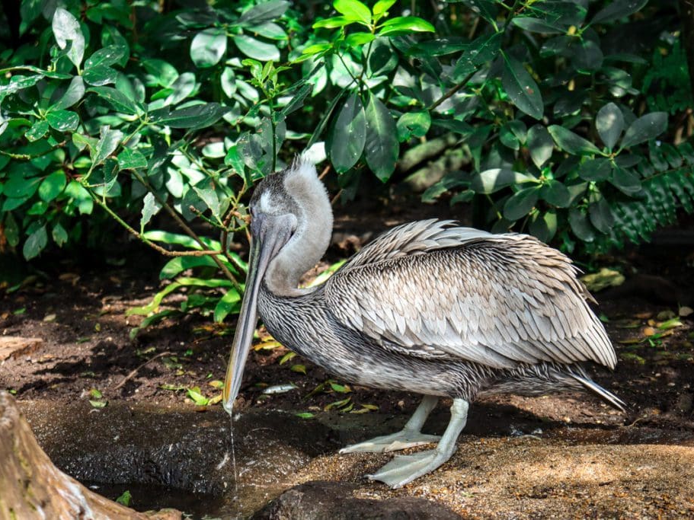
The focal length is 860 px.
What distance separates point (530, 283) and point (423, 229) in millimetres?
610

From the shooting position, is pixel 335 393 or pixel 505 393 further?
pixel 335 393

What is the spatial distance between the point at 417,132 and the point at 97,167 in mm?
2002

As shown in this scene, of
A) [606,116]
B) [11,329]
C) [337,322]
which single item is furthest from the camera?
[11,329]

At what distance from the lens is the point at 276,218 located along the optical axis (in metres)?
4.48

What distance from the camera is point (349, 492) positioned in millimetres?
3815

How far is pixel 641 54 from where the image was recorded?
6.59 meters

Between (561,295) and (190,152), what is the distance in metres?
2.58

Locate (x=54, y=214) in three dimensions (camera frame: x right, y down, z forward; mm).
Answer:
(-2132, -333, 6321)

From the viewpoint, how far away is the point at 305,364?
5917 millimetres

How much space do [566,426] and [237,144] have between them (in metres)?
2.49

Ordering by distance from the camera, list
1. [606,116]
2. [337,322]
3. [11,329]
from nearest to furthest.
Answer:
[337,322] < [606,116] < [11,329]

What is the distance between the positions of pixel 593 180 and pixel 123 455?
10.6ft

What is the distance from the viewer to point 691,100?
20.3ft

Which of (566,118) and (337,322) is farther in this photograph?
(566,118)

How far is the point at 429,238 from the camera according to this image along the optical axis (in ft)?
14.6

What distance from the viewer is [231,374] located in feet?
14.1

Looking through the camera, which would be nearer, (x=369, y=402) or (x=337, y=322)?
(x=337, y=322)

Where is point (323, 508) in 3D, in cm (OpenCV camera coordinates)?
(-10, 104, 360)

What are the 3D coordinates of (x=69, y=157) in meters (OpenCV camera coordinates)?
(-2.02, -0.75, 6.31)

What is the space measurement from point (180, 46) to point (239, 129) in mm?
1005

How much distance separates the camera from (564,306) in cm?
432

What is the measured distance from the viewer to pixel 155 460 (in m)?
4.51
